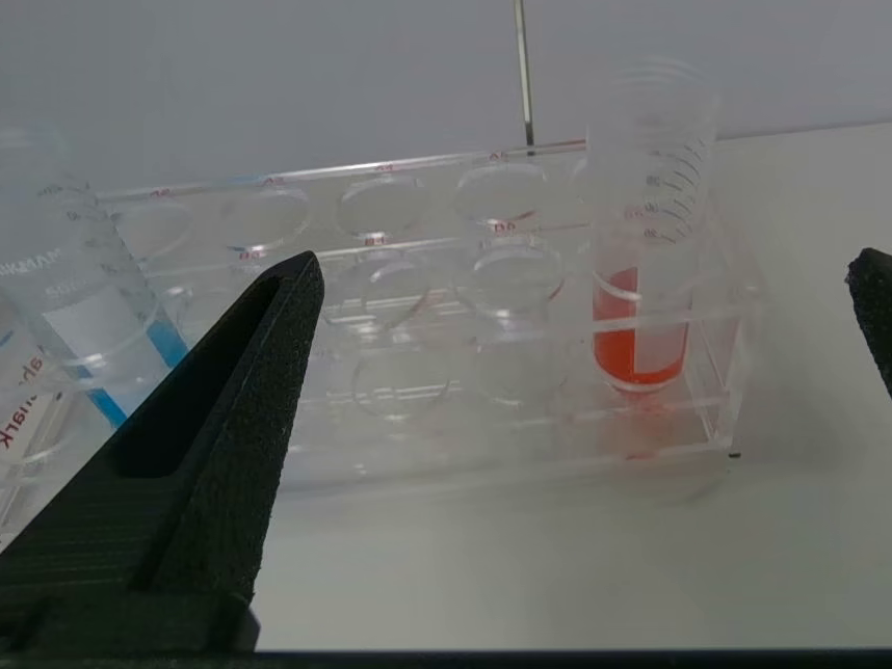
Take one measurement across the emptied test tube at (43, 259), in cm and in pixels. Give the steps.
Real span ≈ 2.8 cm
Opposite edges: (3, 295), (100, 209)
Apparent span = sqrt((100 - 3)^2 + (295 - 209)^2) = 130 px
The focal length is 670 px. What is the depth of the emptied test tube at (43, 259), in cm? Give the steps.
Depth = focal length * real span / apparent span = 670 * 2.8 / 130 = 14.4 cm
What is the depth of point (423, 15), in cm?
28.5
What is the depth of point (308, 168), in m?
0.336
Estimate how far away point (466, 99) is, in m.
0.315
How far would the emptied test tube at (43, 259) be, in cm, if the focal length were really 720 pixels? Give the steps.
Depth = focal length * real span / apparent span = 720 * 2.8 / 130 = 15.5 cm
